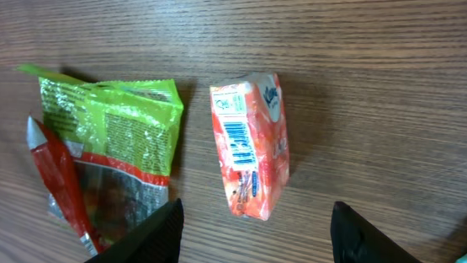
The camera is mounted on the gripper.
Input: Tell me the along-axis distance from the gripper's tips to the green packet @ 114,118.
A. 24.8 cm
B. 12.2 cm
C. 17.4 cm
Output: B
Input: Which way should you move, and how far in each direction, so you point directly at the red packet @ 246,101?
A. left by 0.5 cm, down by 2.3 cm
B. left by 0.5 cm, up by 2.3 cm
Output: B
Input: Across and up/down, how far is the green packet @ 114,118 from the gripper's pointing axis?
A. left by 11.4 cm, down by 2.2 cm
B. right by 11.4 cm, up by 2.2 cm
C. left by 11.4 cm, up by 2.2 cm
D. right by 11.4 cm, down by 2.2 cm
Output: A
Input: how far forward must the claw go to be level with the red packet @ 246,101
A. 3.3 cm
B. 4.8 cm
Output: B
